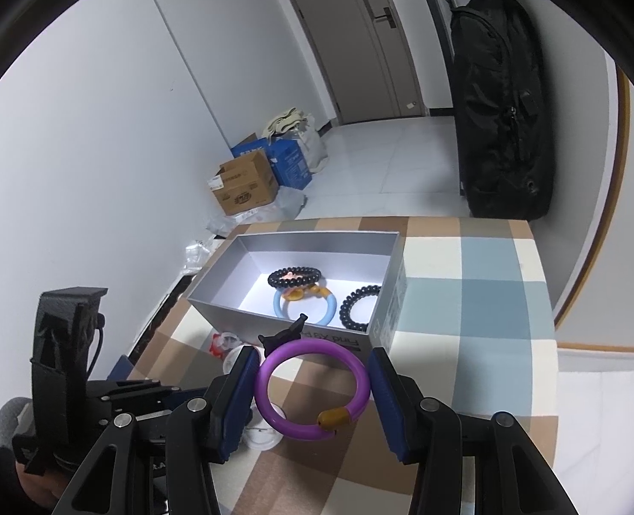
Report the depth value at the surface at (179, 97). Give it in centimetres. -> 97.6
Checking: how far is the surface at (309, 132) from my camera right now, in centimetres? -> 147.8
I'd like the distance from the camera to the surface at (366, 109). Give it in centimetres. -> 217.9
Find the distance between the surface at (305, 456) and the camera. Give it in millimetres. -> 147
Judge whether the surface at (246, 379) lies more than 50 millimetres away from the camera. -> Yes.
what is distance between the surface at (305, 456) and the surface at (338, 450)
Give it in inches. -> 1.0
